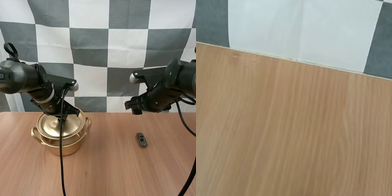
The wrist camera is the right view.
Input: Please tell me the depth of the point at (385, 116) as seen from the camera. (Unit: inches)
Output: 12.5
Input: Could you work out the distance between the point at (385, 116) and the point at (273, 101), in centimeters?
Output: 12.2
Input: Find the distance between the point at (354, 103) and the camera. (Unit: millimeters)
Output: 324
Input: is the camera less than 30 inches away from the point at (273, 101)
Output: yep
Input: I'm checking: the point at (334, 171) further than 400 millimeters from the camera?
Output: nope
